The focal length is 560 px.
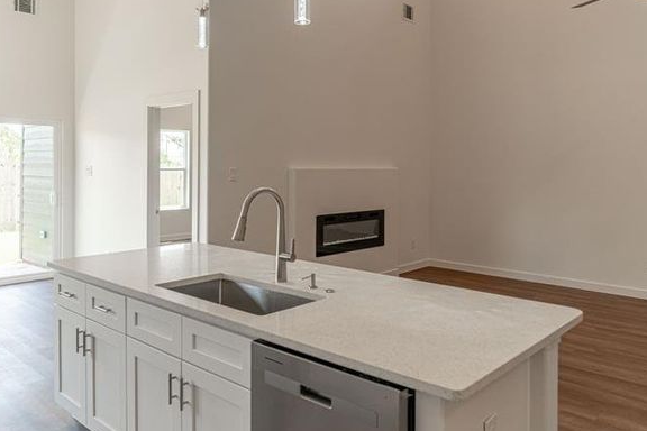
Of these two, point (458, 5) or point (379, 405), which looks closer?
point (379, 405)

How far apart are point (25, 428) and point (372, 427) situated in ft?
7.79

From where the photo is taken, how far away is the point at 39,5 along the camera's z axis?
639 cm

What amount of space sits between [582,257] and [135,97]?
5.20 m

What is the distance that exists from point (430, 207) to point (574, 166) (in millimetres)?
1912

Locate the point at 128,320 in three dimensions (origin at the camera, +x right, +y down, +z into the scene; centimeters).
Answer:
(-83, 44, 239)

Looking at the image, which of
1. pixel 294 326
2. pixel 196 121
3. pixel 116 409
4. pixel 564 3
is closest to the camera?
pixel 294 326

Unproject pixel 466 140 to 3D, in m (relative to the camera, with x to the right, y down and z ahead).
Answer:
(1.83, -0.97, 7.13)

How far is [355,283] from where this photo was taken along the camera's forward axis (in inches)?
97.4

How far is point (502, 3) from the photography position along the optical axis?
6.63 meters

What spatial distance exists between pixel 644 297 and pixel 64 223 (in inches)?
260

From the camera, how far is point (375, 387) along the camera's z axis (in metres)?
1.46

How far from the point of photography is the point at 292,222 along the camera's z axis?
18.7 ft

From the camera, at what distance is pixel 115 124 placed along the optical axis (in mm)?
6096

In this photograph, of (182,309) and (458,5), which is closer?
(182,309)

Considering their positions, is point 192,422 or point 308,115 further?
point 308,115

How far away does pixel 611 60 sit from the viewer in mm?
5925

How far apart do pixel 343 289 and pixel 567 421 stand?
166 centimetres

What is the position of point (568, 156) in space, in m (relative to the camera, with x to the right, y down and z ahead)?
(2.78, -0.68, 6.33)

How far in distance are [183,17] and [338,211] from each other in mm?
2574

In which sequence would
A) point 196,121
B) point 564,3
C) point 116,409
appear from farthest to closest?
point 564,3 → point 196,121 → point 116,409

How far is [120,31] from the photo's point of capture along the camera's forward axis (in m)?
5.99

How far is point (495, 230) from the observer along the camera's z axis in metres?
6.95
